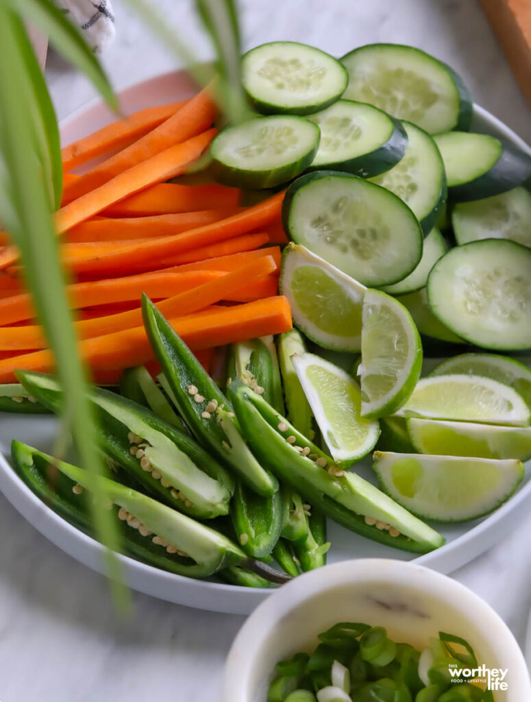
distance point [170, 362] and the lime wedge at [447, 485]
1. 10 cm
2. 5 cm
1
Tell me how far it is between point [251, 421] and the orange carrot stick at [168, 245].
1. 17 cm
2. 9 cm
2
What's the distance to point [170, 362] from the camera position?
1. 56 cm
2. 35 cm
2
